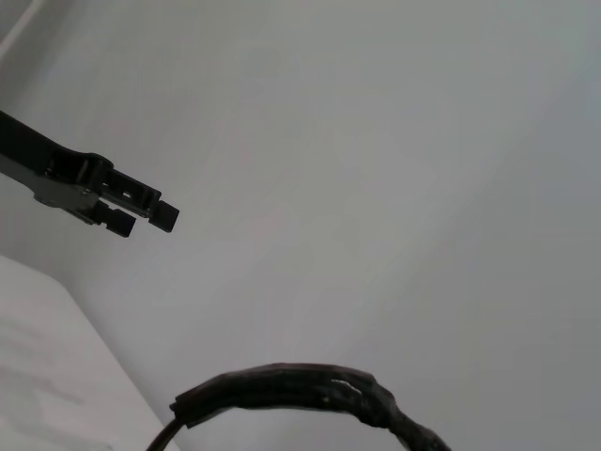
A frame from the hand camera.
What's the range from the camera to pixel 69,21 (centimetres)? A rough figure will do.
about 95cm
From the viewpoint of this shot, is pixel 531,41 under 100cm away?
yes
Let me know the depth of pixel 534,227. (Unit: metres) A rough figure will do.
about 0.41m
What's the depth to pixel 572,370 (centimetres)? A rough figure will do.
about 37cm
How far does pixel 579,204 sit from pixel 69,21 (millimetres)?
about 862mm
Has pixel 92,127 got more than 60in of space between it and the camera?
no
